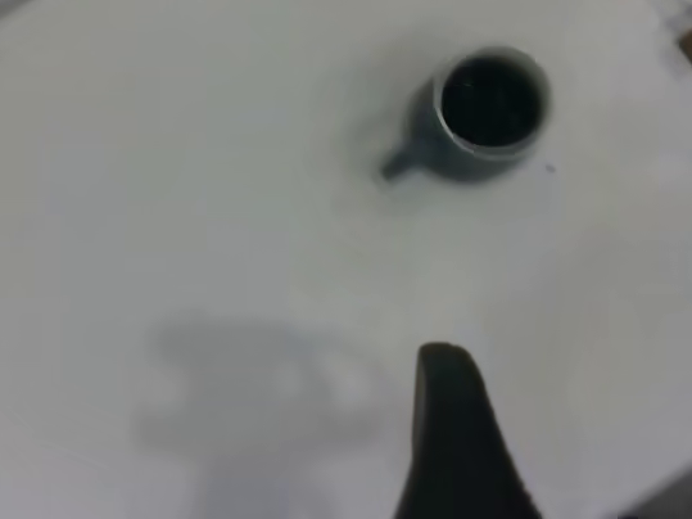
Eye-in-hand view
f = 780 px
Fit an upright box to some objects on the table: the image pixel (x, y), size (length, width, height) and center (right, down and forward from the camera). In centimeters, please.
1. dark gray mug: [484, 111], [9.1, 8.8, 8.7], [8.6, -10.1, 56.8] cm

